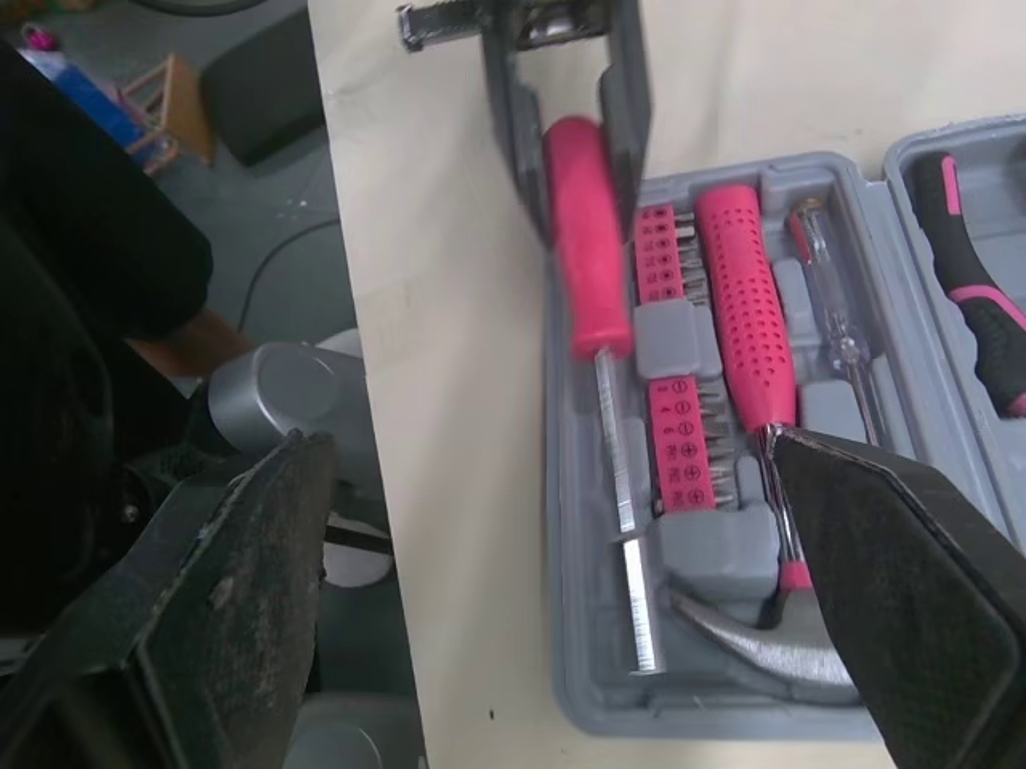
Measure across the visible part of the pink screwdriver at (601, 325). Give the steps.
Real size ≈ 17.6 cm
Edge pixels: (570, 117), (655, 671)
Size in pixels = √((655 − 570)² + (671 − 117)²) = 560 px
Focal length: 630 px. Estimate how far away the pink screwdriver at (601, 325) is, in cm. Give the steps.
Depth = focal length × real size / size in pixels = 630 × 17.6 / 560 = 19.8 cm
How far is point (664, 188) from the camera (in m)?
0.24
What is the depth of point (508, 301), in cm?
27.9
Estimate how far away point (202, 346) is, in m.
0.87
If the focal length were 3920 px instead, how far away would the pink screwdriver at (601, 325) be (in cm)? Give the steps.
Depth = focal length × real size / size in pixels = 3920 × 17.6 / 560 = 123.2 cm
